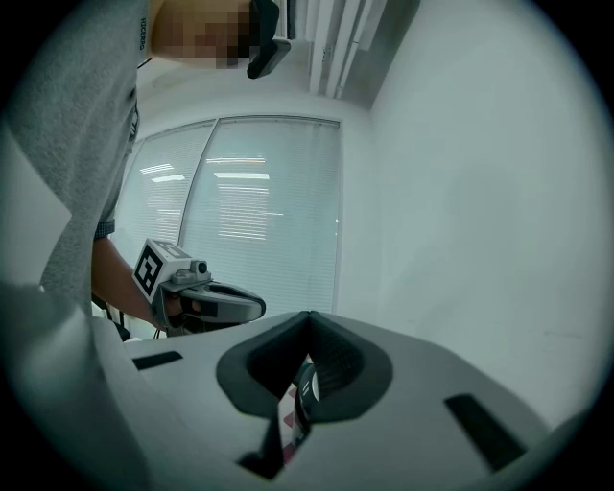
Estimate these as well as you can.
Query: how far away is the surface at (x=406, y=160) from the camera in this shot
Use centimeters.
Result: 63.5cm.
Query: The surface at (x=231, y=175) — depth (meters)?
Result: 0.906m.
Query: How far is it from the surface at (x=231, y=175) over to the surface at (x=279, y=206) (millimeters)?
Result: 438mm.
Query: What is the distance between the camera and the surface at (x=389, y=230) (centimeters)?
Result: 79.5cm.
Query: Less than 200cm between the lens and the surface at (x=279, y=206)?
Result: Yes.
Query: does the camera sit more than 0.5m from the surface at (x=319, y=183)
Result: Yes.
